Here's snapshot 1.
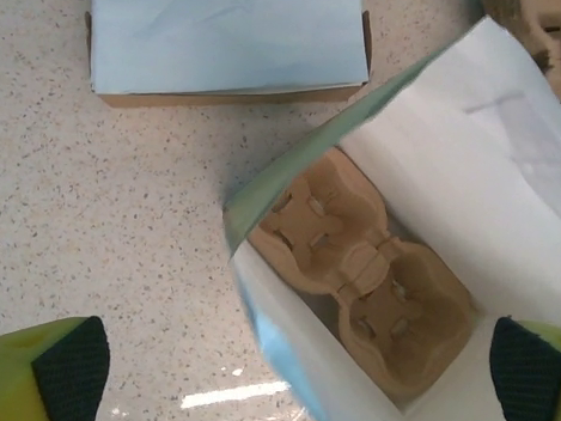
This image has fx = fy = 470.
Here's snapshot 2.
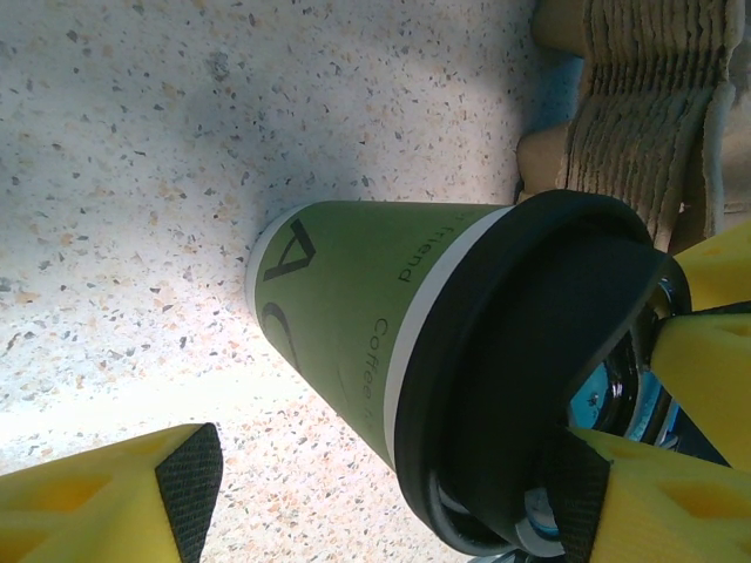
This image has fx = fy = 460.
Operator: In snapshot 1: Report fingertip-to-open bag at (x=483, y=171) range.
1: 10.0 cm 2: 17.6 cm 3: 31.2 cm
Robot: 2
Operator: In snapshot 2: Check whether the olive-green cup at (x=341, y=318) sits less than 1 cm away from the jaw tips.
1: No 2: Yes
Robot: 1
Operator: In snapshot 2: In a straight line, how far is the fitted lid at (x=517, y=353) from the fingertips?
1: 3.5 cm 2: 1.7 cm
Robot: 1
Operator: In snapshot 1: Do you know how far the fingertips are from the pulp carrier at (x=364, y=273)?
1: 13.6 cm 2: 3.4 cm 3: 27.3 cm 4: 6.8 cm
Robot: 3
